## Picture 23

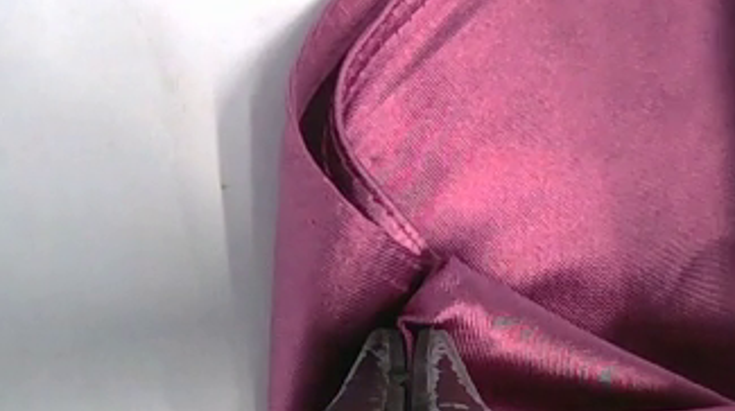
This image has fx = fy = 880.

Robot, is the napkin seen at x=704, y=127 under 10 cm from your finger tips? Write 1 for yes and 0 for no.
1

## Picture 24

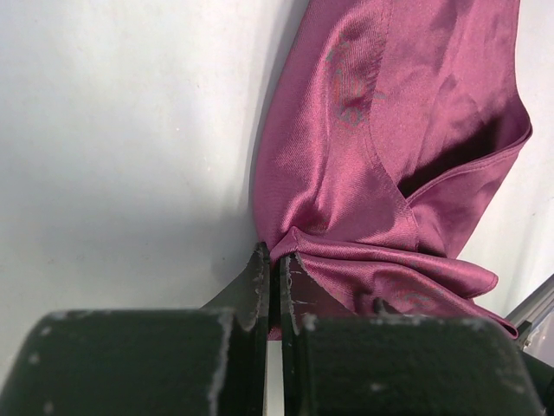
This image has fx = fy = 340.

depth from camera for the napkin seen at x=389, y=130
Approx. 17.3 cm

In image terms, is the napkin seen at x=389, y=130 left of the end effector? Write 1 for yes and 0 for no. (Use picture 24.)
0

